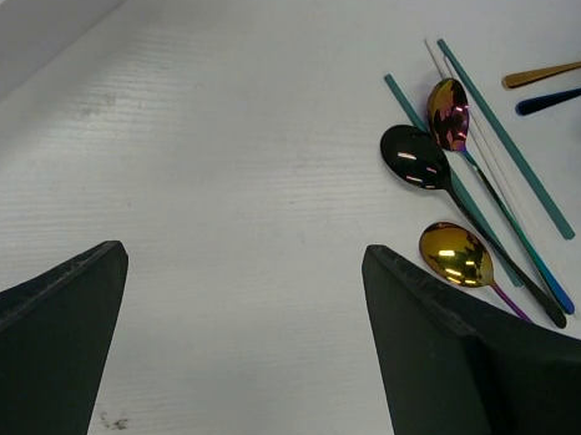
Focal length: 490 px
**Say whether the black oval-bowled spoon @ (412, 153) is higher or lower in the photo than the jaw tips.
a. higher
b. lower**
a

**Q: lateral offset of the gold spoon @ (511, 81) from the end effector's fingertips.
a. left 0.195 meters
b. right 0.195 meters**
b

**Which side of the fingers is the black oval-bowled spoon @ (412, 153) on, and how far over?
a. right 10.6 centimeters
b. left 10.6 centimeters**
a

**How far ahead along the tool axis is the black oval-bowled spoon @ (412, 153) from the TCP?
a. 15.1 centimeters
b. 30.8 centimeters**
a

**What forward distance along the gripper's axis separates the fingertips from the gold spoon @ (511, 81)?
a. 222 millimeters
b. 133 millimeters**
a

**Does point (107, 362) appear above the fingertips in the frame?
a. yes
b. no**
b

